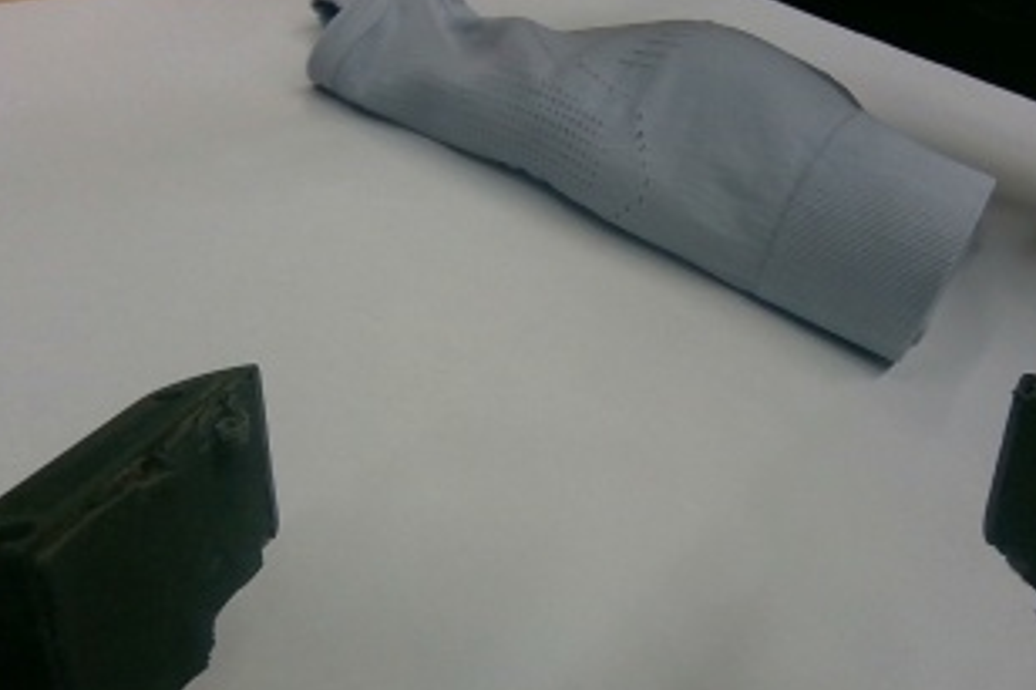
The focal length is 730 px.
What's the camera's distance to the ribbed cuff? I need it in cm. Digits only. Answer: 24.6
Teleop here, how wide is the ribbed cuff so I can set the jaws? I need it in cm. Digits only. Answer: 5.7
